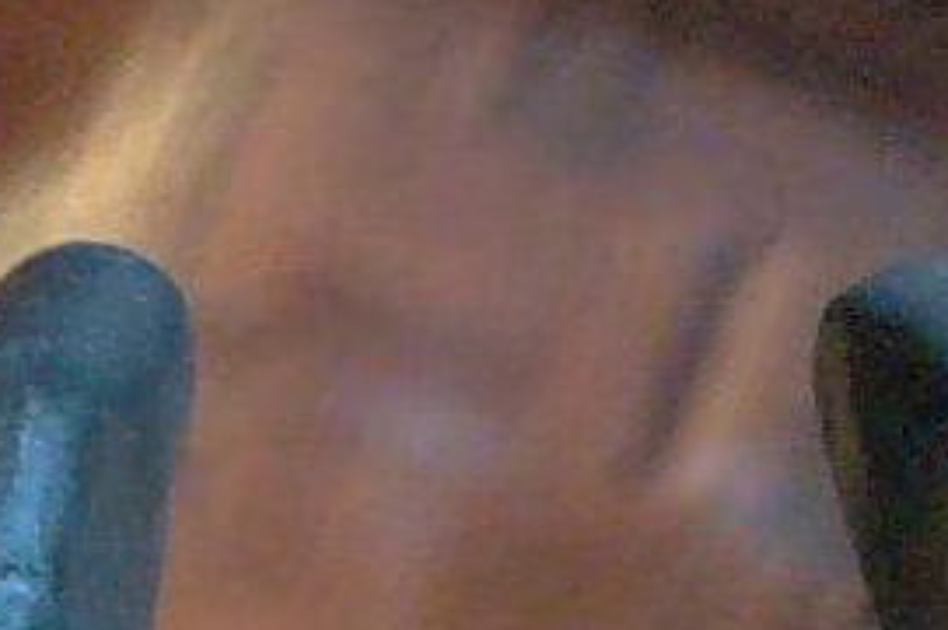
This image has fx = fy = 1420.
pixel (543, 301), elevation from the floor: 0.0 cm
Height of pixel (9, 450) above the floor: 58.7 cm
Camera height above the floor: 65.7 cm
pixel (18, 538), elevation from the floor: 59.1 cm
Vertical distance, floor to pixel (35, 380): 58.0 cm
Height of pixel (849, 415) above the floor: 55.9 cm
